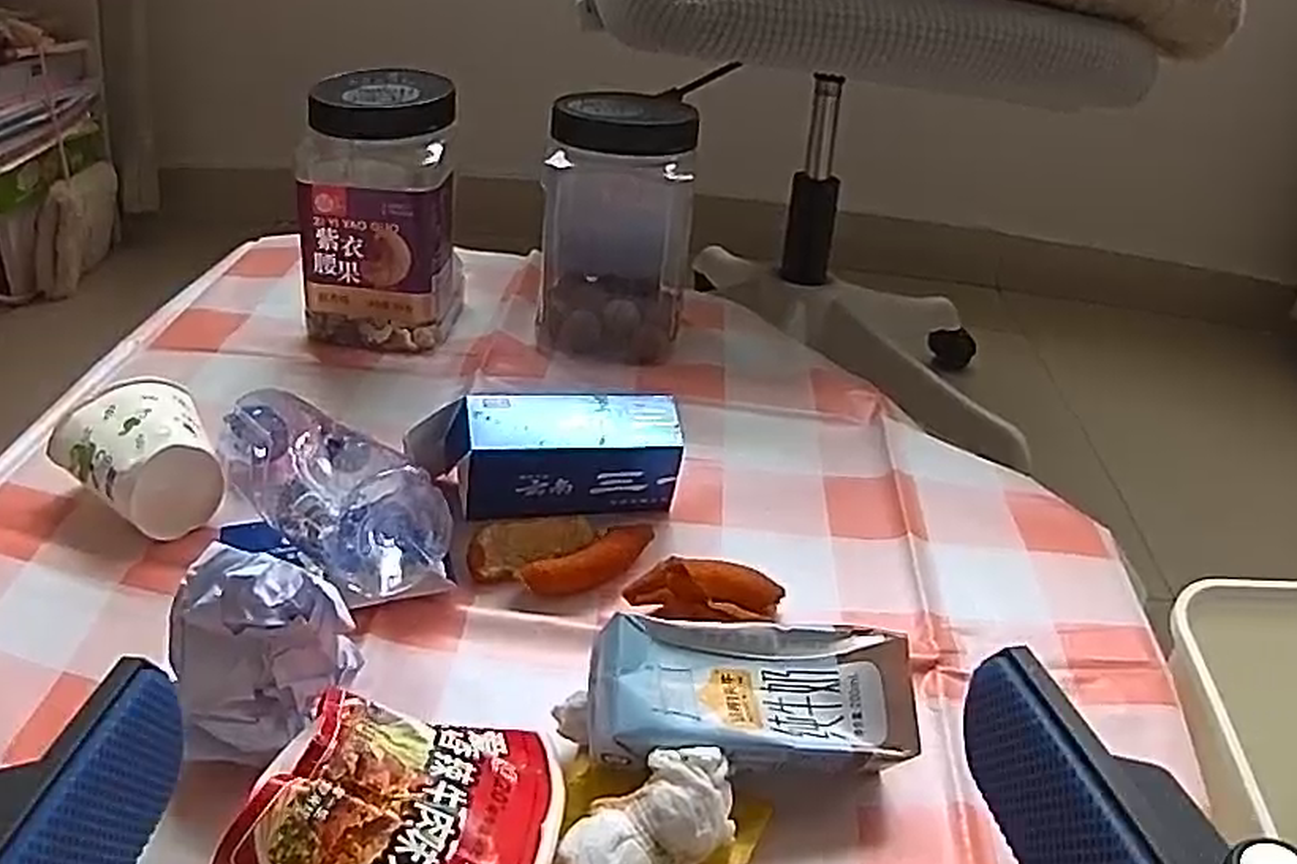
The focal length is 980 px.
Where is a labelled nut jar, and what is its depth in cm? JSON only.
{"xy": [378, 214], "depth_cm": 58.4}
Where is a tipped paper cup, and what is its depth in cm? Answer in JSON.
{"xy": [138, 456], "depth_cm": 43.6}
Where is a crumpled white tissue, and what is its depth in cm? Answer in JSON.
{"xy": [644, 831], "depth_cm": 29.0}
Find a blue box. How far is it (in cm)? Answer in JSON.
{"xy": [573, 456], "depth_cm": 46.1}
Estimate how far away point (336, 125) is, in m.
0.562
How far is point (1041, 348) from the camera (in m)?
1.300
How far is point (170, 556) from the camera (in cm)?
44.6
